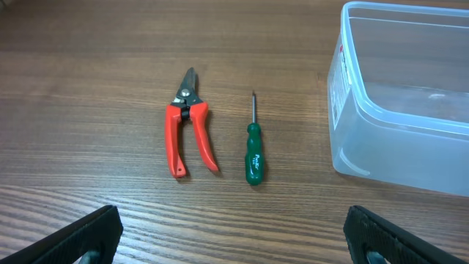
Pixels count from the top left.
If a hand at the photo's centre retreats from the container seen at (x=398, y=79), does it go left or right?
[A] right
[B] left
B

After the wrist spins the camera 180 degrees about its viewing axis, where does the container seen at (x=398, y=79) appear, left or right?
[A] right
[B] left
B

